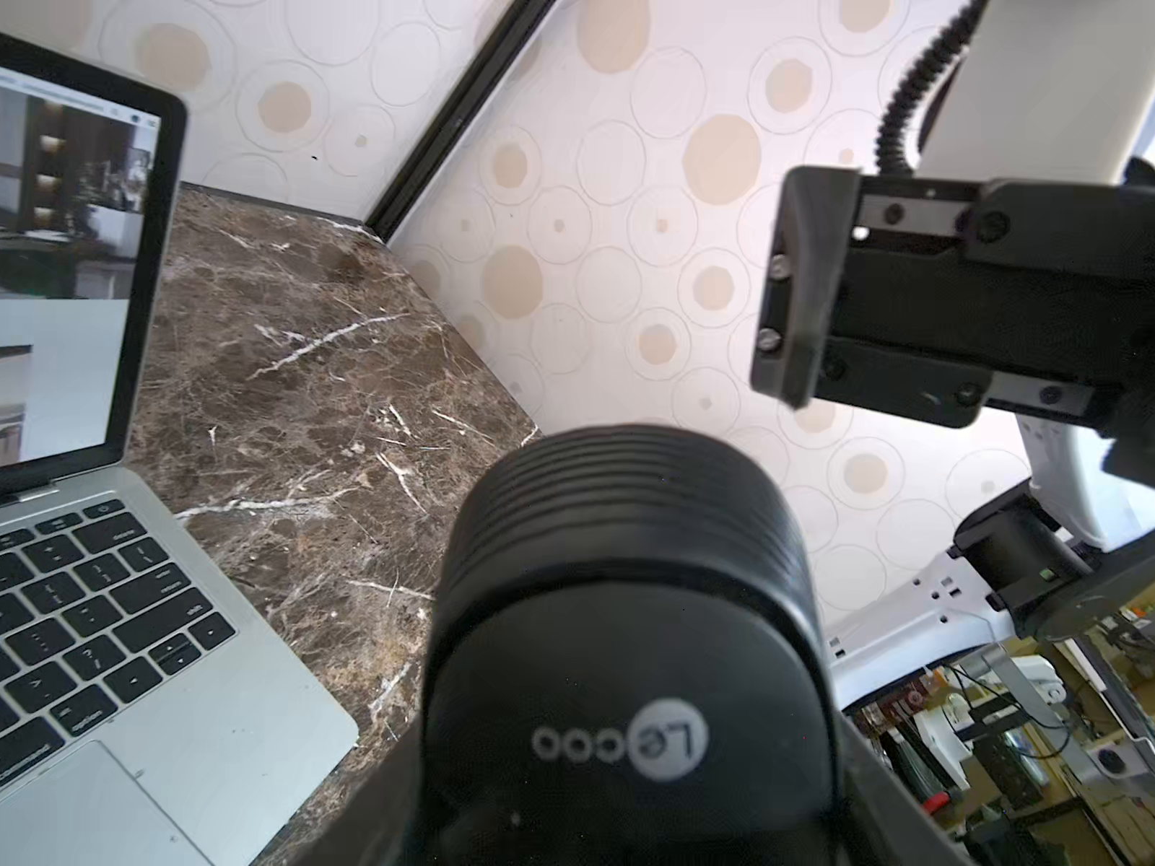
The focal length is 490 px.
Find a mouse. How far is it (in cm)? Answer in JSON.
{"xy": [632, 637], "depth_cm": 5.6}
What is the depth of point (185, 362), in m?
0.373
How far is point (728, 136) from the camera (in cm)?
65.8
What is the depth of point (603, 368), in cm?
76.5
